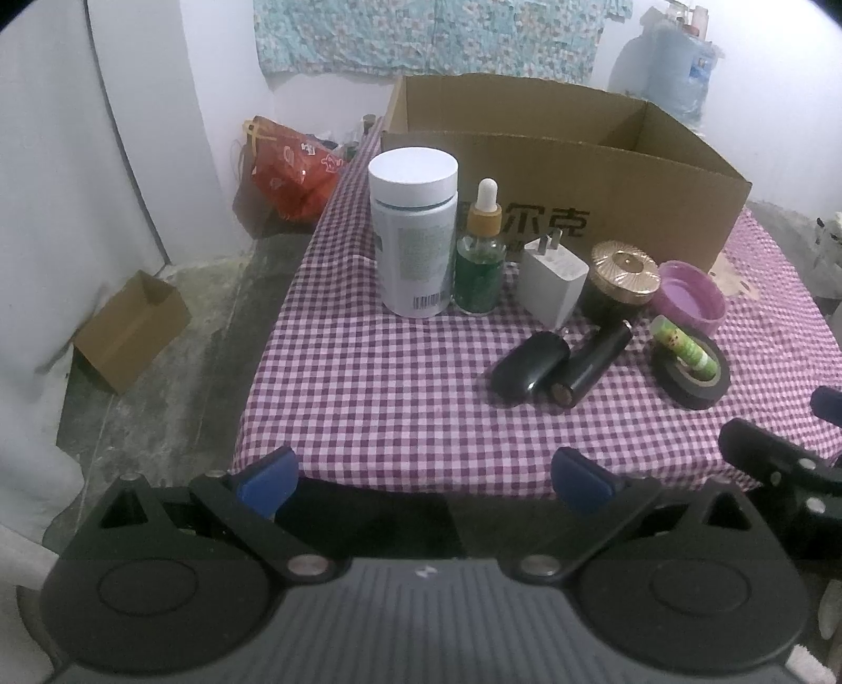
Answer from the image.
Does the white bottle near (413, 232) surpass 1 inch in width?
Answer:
Yes.
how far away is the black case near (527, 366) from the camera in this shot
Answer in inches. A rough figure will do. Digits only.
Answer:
9
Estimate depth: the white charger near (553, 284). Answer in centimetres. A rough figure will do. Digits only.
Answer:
25
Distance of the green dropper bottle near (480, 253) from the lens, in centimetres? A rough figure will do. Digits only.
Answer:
24
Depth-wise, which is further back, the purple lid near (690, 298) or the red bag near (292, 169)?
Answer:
red bag
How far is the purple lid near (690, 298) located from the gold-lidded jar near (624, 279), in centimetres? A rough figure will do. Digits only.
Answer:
11
